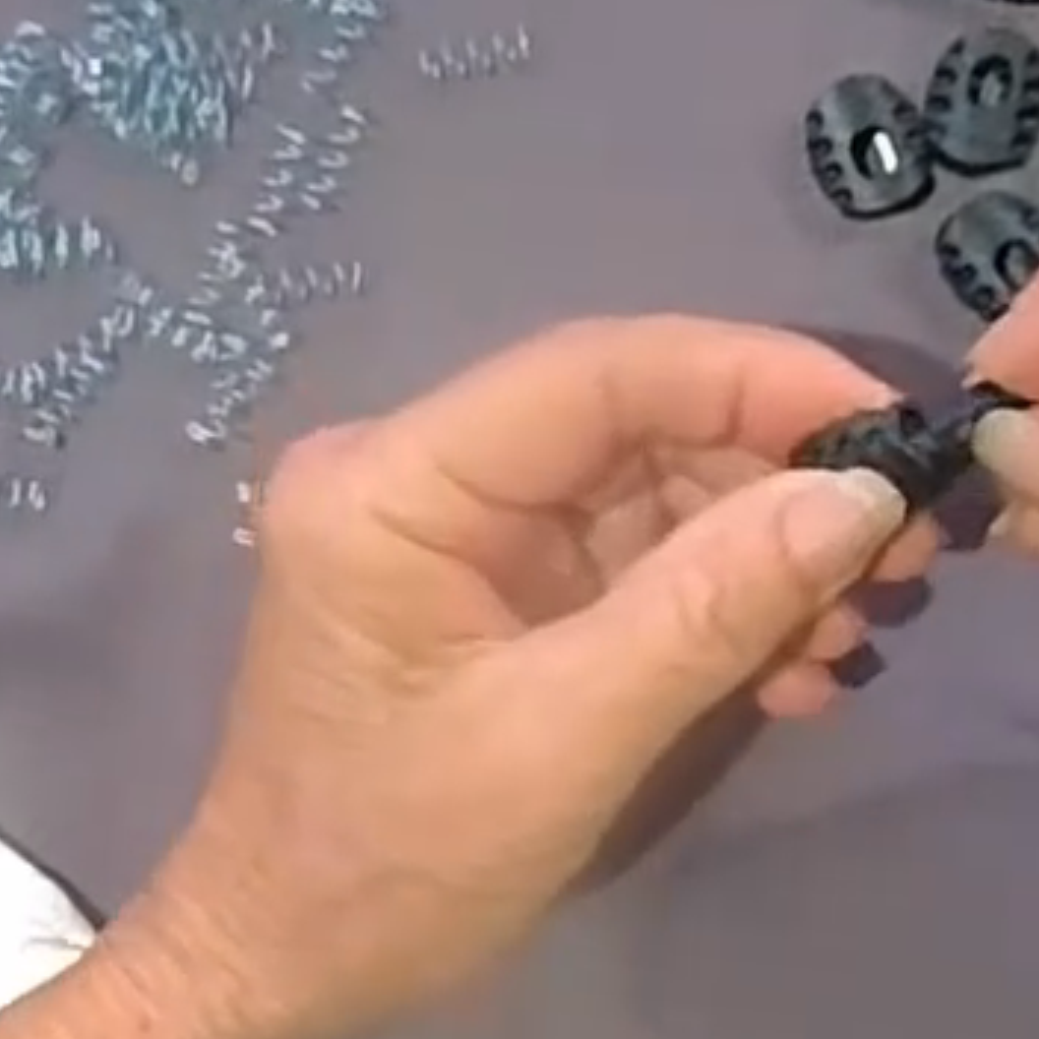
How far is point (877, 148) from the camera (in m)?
0.275
